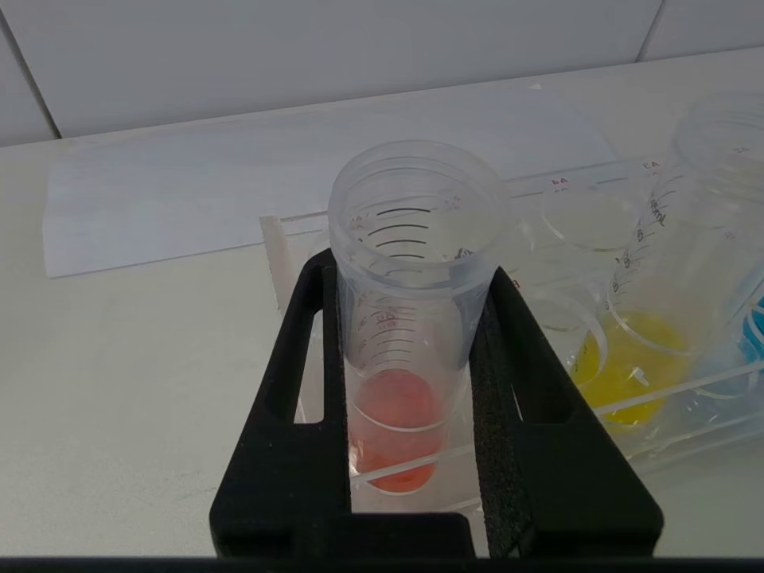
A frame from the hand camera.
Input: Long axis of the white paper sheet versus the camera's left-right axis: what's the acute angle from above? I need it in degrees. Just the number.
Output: 19
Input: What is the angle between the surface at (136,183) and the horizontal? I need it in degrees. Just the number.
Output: 4
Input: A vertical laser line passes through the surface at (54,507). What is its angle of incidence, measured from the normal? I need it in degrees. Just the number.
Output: 0
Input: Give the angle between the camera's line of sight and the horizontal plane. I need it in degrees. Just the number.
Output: 51
